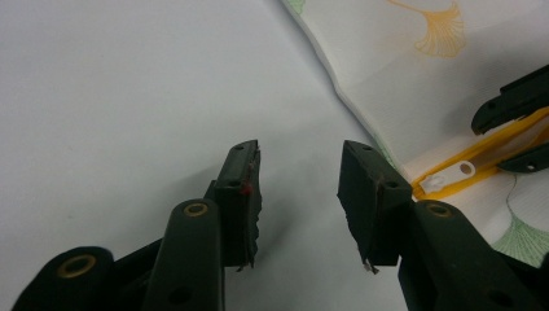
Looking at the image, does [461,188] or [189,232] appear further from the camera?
[461,188]

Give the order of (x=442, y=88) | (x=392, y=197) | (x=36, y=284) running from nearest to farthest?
(x=36, y=284) → (x=392, y=197) → (x=442, y=88)

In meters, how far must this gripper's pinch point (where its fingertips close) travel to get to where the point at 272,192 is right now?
0.02

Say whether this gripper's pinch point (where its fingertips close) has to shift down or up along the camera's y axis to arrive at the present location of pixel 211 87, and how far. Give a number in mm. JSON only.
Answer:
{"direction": "up", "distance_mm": 45}

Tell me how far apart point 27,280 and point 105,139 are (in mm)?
63

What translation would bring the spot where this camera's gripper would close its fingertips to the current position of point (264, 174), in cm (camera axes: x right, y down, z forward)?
(-1.4, 0.2, 2.3)

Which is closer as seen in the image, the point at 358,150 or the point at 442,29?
the point at 358,150

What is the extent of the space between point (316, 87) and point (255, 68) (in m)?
0.04

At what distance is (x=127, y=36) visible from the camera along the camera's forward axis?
0.523ft

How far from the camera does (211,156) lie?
0.14m

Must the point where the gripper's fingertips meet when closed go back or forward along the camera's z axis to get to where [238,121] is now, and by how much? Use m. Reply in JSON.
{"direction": "forward", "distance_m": 0.033}

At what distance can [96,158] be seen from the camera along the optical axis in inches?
5.06

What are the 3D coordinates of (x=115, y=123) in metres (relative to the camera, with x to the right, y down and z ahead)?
(-0.078, -0.016, 0.137)

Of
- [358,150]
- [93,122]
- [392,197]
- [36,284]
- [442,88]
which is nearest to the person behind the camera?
[36,284]

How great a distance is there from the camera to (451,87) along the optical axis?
0.565 ft

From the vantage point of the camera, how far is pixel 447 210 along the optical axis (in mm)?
69

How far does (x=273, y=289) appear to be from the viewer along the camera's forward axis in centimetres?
11.6

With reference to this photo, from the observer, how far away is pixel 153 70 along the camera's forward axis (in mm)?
152

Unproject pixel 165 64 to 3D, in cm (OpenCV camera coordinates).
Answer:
(-6.1, -5.1, 15.5)

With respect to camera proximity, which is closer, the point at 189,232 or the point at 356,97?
the point at 189,232

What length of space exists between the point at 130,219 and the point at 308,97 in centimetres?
10.8

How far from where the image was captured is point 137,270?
0.07m

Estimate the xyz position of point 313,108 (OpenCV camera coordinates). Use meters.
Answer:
(0.022, -0.026, 0.156)

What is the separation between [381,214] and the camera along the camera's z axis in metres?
0.07

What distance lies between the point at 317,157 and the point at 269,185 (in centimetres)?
2.9

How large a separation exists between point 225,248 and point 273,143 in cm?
7.4

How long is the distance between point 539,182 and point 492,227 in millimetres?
42
